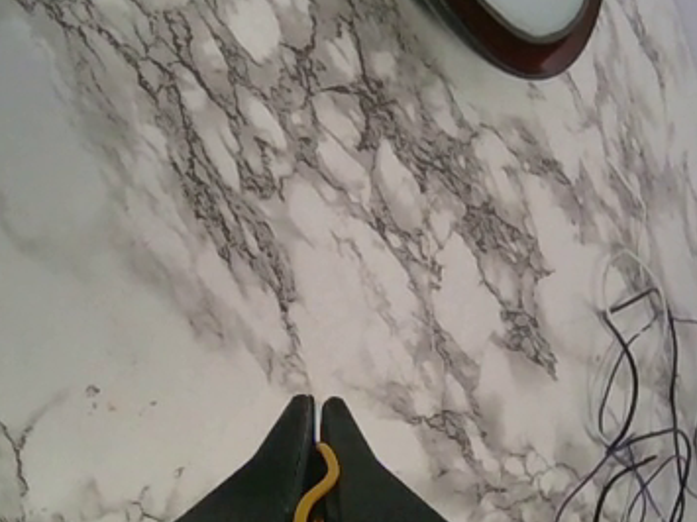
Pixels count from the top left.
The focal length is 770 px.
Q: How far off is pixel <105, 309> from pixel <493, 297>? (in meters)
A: I'd say 0.207 meters.
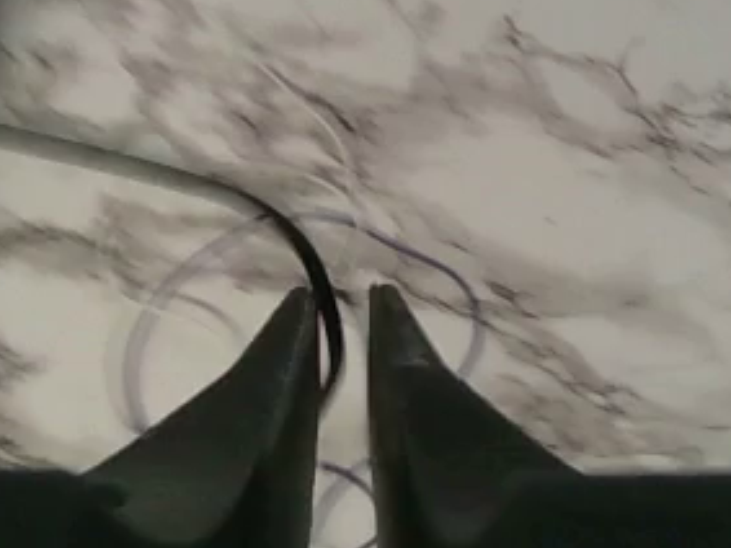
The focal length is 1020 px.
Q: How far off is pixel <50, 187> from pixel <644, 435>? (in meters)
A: I'd say 0.260 meters.
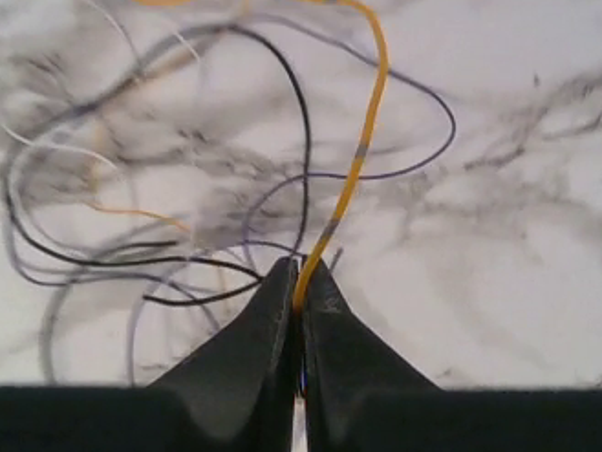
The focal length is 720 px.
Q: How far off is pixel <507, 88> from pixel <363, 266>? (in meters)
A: I'd say 0.116 meters.
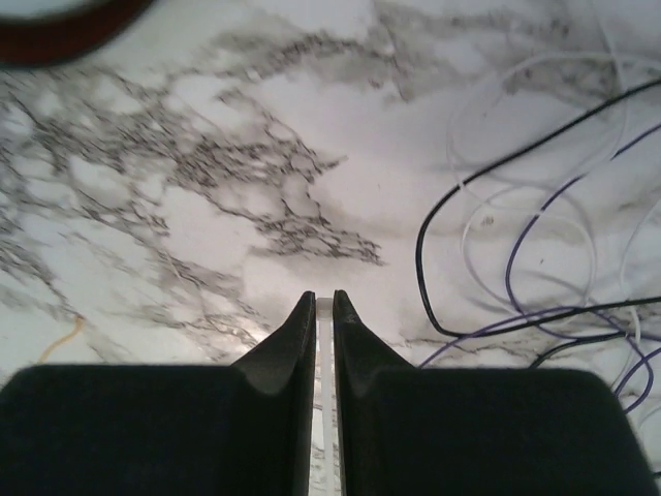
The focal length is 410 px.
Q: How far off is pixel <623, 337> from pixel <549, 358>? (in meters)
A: I'd say 0.036 meters.
